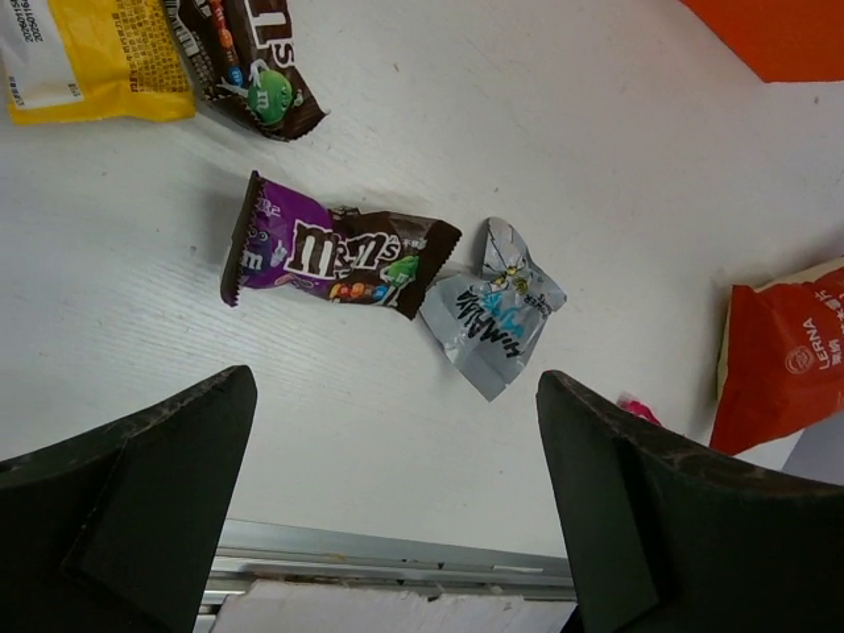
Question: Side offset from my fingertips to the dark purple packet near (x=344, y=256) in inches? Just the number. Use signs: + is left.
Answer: 1.1

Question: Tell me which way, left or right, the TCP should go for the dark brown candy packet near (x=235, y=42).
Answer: left

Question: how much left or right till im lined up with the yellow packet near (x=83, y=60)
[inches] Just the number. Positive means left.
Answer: 4.5

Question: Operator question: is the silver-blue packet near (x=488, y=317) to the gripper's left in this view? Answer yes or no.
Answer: No

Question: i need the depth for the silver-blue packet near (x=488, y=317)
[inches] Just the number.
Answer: 12.8

